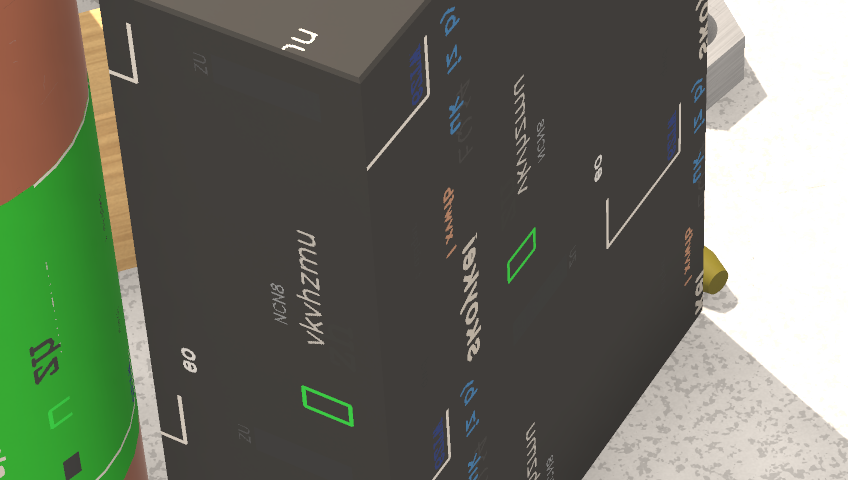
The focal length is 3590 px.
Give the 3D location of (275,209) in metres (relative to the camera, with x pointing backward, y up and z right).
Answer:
(-0.771, 0.007, -0.032)

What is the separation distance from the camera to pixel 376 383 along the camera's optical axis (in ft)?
2.605

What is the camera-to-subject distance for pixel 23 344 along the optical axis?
824mm

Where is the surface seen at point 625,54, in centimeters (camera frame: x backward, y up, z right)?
(-85.5, 4.4, 4.8)

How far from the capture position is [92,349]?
0.848 metres

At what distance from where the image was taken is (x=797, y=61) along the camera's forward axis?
104.2 centimetres

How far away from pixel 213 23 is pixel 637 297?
0.214 m

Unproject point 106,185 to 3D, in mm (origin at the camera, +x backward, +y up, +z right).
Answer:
(-969, 15, -86)

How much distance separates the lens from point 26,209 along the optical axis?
79.9cm

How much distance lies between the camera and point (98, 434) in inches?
34.08

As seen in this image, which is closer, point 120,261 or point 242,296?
point 242,296

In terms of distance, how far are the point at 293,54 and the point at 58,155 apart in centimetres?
8.9

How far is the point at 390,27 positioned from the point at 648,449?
0.233 m

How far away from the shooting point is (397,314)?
2.580ft

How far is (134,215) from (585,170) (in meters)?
0.119

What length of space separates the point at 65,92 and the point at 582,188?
135 mm

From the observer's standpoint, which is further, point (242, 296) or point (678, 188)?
point (678, 188)

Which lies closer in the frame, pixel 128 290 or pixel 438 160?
pixel 438 160

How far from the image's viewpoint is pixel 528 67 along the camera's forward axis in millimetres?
805

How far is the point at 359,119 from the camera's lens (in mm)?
736

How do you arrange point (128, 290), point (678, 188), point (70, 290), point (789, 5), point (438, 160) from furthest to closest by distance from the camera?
point (789, 5)
point (128, 290)
point (678, 188)
point (70, 290)
point (438, 160)

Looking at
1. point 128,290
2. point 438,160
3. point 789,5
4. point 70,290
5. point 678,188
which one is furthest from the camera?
point 789,5

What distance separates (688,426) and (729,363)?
0.025m
